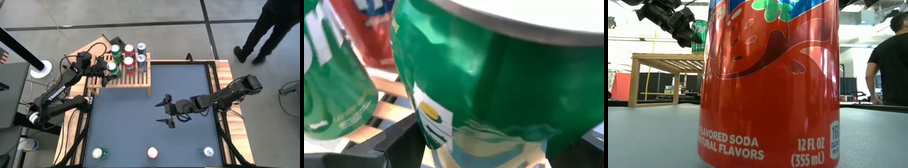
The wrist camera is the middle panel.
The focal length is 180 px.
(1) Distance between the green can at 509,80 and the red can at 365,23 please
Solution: 15.2 cm
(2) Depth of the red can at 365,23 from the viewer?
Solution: 15.9 cm
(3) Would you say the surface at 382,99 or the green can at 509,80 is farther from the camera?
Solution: the surface at 382,99
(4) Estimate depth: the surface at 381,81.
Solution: 19.3 cm
